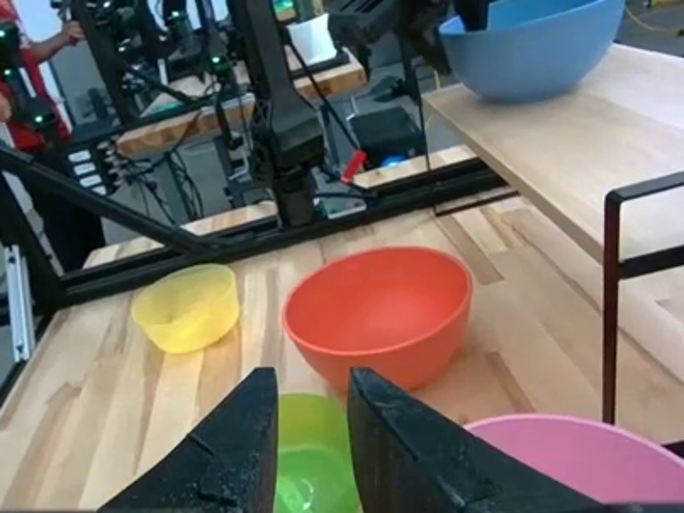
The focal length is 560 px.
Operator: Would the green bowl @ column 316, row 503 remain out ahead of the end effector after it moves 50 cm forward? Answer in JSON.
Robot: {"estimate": false}
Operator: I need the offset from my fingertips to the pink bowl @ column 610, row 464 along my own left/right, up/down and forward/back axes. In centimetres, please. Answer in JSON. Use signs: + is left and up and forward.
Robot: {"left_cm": -15.8, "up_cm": -11.4, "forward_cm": 13.1}
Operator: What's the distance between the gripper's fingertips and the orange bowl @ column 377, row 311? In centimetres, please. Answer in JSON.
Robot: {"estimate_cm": 40.1}
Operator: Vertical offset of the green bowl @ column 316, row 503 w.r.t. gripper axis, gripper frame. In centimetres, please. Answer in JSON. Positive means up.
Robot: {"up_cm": -20.1}
